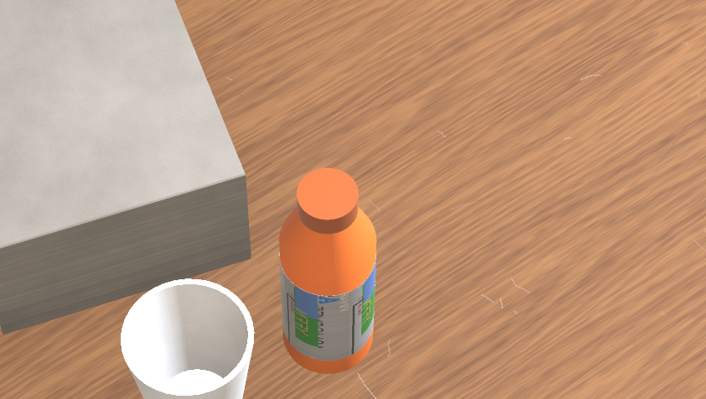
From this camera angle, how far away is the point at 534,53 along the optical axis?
118.0 centimetres

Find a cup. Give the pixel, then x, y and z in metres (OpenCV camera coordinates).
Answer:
(188, 342), at (-0.086, 0.075, 1.039)

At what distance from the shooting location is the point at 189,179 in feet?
3.368

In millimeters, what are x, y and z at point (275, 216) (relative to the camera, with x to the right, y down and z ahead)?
(-43, 10, 1116)

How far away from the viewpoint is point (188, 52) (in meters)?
1.071

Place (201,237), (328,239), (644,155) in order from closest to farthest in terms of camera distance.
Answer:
(328,239) → (201,237) → (644,155)

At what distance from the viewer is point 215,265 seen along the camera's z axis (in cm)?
109.2

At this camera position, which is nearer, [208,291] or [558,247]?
[208,291]

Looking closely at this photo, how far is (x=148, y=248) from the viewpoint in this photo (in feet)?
3.457

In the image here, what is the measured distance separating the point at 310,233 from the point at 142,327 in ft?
0.350

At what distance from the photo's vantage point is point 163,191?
1.022 meters

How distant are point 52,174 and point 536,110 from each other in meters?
0.296

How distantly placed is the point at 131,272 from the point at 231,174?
0.086 meters

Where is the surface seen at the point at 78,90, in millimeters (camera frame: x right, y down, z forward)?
(-146, -58, 1057)

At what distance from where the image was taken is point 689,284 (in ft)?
3.590

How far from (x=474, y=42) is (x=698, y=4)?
140 millimetres

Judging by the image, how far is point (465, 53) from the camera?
118.0 cm

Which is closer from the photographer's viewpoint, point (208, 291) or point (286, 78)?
point (208, 291)
